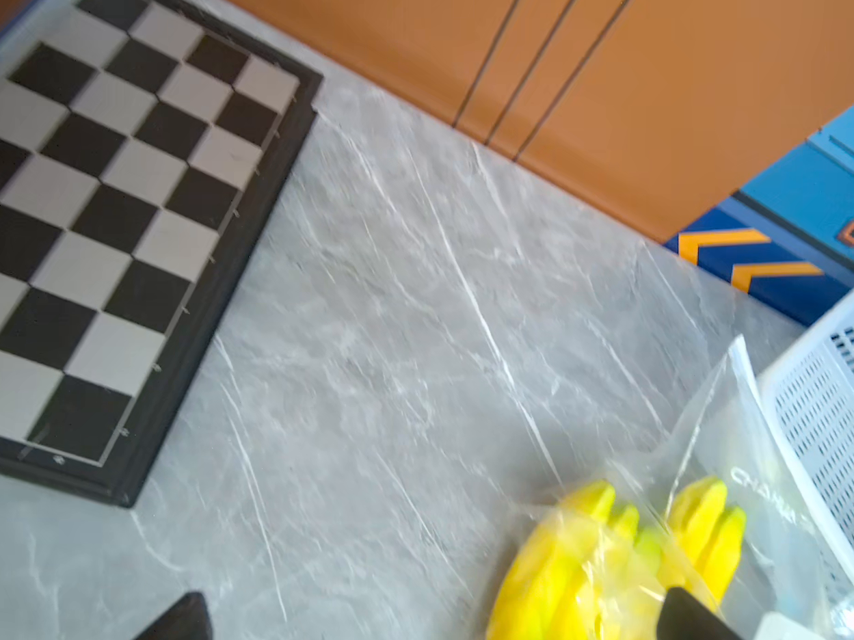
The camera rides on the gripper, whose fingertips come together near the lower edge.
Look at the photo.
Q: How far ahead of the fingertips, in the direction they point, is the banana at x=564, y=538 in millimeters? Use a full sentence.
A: Along where the gripper points, the separation between its tips and the banana at x=564, y=538 is 154 millimetres.
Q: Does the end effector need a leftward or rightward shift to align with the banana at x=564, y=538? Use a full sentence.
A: The banana at x=564, y=538 is positioned to the gripper's right.
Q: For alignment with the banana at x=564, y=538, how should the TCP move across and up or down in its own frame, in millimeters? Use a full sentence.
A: The in-plane displacement from the gripper axis to the banana at x=564, y=538 amounts to 81 millimetres to the right and 147 millimetres down.
